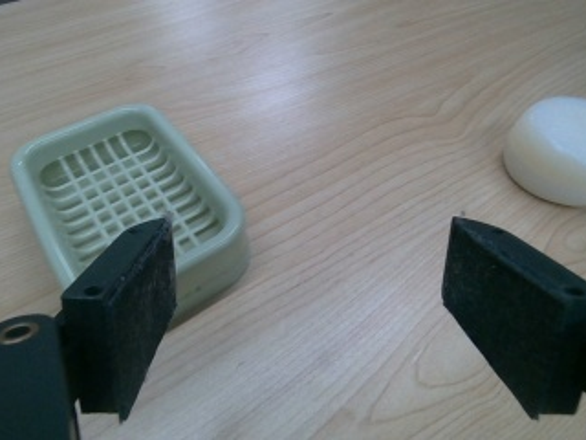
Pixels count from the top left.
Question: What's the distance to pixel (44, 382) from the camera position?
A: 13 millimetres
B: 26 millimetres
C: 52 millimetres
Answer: C

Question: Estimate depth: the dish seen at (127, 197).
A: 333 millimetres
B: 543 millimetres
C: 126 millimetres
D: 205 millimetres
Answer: D

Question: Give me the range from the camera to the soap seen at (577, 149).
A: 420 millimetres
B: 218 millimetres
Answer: B

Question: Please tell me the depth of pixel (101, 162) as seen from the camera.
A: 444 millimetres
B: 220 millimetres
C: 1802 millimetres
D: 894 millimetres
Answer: B

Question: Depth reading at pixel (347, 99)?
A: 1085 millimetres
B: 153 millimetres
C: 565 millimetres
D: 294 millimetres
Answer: D

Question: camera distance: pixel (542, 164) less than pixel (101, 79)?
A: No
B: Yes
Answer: B

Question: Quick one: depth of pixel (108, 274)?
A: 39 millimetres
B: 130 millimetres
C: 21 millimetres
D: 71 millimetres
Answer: D

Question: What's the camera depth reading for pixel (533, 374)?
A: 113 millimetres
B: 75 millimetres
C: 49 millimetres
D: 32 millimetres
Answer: B

